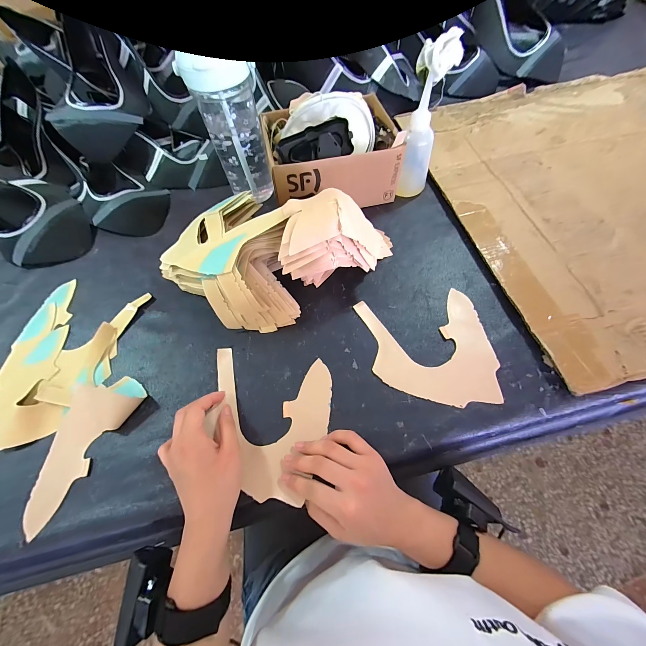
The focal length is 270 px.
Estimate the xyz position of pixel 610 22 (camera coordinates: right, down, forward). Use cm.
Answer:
(82.0, -85.7, 78.4)

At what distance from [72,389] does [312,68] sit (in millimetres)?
710

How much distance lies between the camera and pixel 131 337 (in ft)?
1.293

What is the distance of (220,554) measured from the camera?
25.5 centimetres

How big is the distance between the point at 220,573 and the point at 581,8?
1449 millimetres

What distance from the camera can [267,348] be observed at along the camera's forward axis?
14.83 inches

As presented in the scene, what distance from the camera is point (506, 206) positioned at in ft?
1.491

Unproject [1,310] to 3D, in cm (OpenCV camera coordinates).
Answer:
(-48.1, -1.8, 41.2)

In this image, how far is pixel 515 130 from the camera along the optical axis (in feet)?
1.781

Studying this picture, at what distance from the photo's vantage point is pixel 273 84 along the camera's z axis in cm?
53.9

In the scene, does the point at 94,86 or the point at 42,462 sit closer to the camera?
the point at 42,462

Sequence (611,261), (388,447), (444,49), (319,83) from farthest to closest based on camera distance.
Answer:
(319,83) → (611,261) → (444,49) → (388,447)

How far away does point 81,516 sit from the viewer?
0.959 feet

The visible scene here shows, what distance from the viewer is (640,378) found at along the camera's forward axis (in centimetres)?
31.5

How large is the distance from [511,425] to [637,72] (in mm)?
912

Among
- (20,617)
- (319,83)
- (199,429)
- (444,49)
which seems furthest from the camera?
(20,617)

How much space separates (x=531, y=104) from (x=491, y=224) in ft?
1.276

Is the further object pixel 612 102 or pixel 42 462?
pixel 612 102

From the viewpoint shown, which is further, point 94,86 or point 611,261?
point 94,86

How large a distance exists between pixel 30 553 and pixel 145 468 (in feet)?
0.407

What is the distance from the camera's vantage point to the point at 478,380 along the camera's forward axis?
0.339m

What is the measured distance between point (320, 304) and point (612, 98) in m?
0.774

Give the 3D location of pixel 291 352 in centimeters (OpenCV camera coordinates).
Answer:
(-4.3, 4.0, 37.1)
